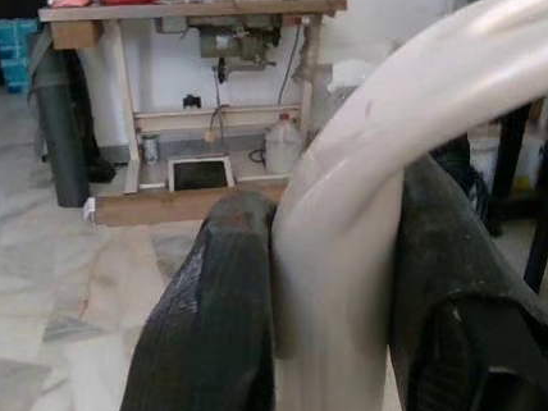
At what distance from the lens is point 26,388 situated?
3.634 ft

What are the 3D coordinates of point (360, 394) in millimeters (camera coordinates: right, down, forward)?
(15, 33, 91)

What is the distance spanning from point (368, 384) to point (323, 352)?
14 mm

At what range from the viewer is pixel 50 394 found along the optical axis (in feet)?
3.594

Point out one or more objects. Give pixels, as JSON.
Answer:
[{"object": "wooden worktop", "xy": [199, 7]}, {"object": "curved cream dustpan handle", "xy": [382, 161]}]

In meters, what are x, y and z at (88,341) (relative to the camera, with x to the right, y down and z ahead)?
(-0.451, 0.329, 1.242)

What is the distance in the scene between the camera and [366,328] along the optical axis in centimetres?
8.1

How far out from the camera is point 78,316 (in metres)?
1.317

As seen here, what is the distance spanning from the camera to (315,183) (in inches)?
2.67

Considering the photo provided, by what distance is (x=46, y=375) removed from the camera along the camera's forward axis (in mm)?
1142

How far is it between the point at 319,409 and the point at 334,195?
0.147 feet

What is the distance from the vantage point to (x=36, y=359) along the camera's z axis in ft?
3.885

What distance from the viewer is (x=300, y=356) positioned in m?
0.086
